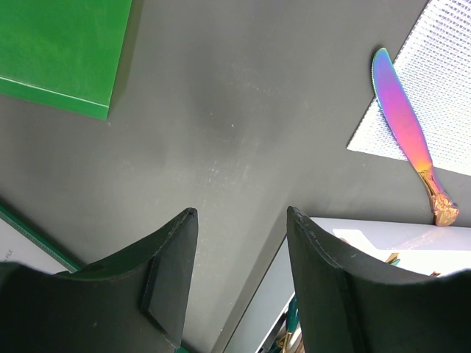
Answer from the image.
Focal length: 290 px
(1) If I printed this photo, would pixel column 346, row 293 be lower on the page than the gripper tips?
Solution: yes
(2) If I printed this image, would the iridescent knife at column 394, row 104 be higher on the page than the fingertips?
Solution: yes
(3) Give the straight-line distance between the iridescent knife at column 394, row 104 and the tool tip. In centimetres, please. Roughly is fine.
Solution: 13
